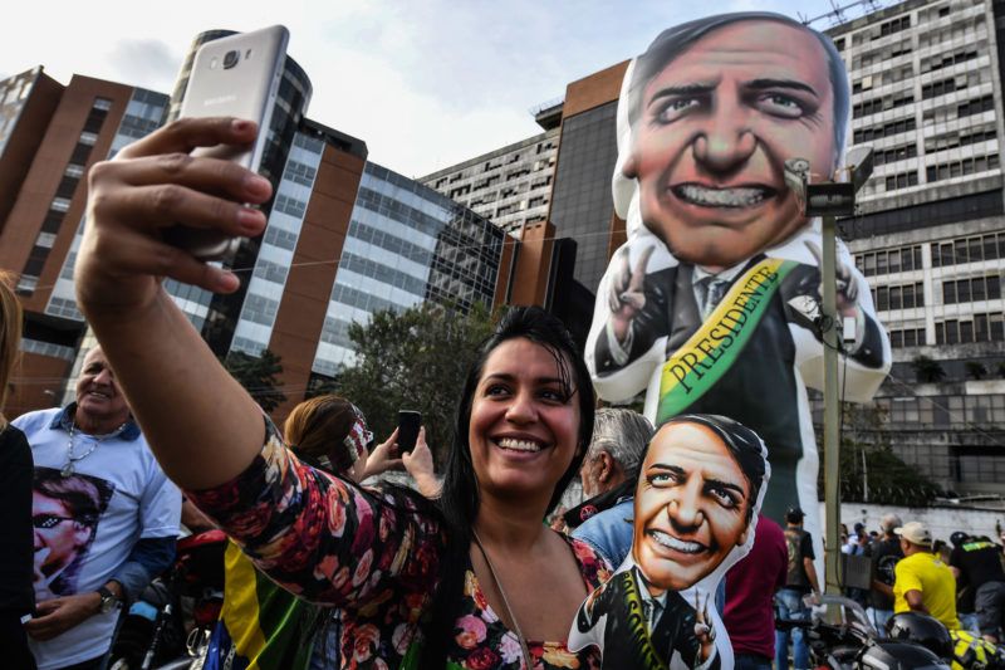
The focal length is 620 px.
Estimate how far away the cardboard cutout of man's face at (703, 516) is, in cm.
107.6
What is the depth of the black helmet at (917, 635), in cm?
355.1
